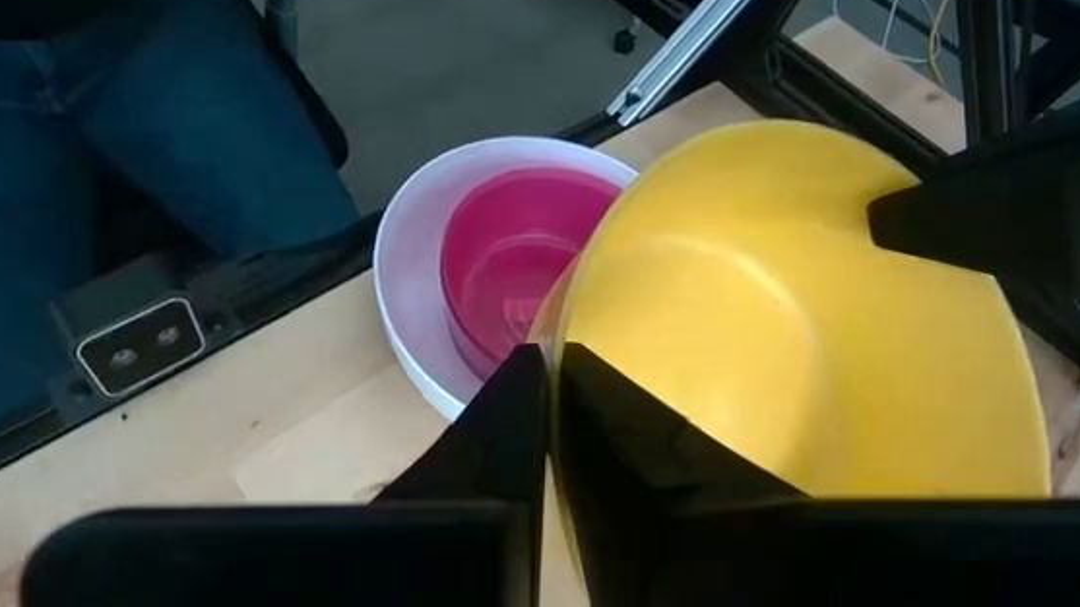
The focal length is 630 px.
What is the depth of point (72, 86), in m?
0.600
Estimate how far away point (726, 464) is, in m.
0.064
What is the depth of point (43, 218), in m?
0.568
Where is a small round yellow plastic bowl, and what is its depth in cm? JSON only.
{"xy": [826, 346], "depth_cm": 16.2}
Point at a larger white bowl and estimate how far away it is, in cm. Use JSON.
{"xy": [470, 163], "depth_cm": 31.2}
